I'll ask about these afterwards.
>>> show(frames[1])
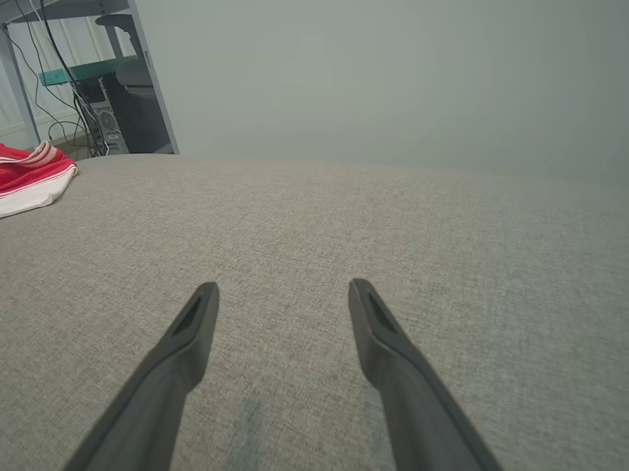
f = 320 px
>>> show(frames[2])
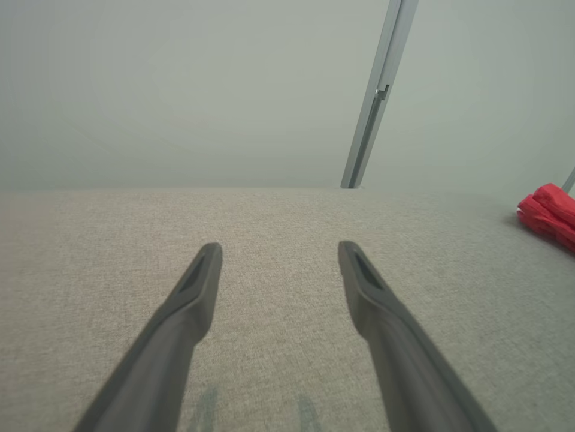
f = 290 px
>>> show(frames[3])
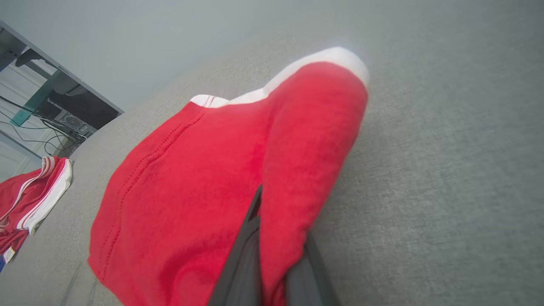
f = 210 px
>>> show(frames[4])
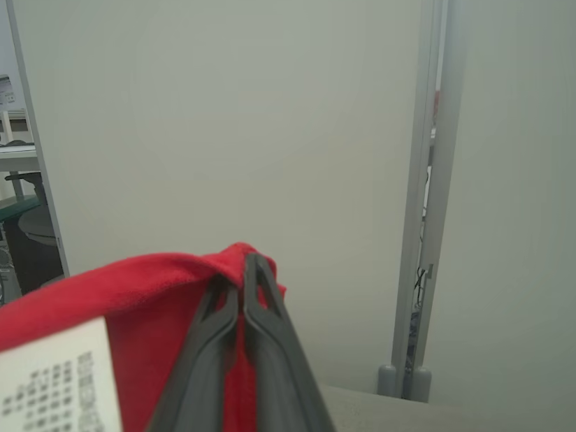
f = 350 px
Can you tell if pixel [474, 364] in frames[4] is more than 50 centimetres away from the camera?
Yes
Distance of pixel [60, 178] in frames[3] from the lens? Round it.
Roughly 41 centimetres.
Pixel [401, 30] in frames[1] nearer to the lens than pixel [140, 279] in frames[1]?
No
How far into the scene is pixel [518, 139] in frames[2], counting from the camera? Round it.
The camera is 91 centimetres from pixel [518, 139] in frames[2].
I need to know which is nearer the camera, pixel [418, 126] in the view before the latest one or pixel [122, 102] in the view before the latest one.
Pretty sure it's pixel [418, 126] in the view before the latest one.
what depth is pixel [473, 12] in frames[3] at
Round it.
Around 16 centimetres.
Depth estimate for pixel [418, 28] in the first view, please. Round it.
I'd estimate 52 centimetres.
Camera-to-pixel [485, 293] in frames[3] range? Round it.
Somewhere near 9 centimetres.
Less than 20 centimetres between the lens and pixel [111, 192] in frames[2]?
No
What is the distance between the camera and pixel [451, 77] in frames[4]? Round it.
Maybe 65 centimetres.
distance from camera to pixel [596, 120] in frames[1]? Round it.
The camera is 49 centimetres from pixel [596, 120] in frames[1].
